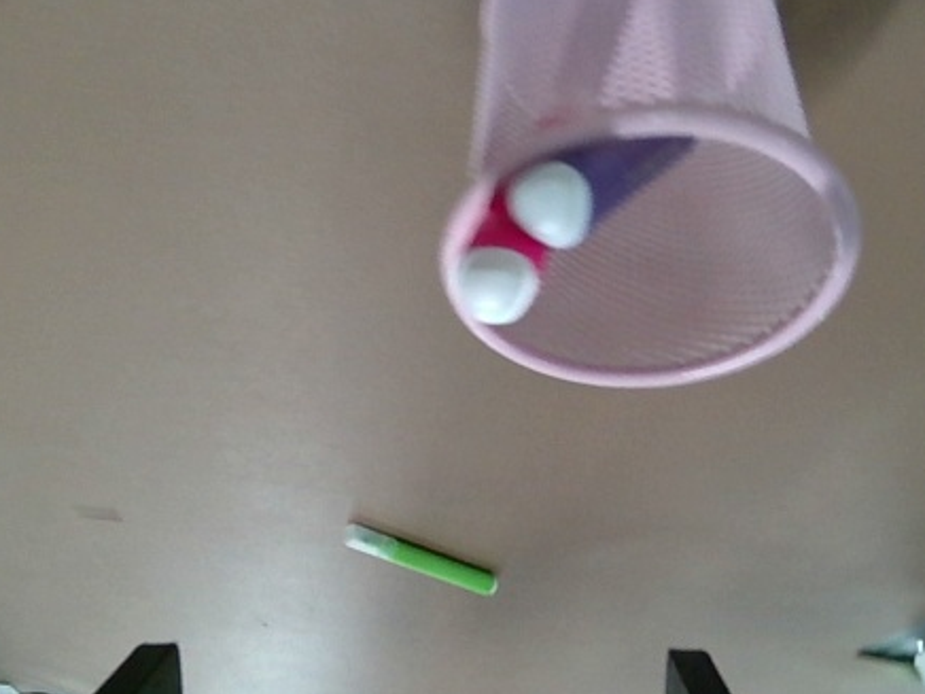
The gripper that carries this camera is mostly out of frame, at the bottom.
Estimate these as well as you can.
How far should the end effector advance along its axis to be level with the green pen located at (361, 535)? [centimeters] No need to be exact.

38

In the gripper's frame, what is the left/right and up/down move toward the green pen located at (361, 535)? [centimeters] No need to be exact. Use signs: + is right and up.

-7, -10

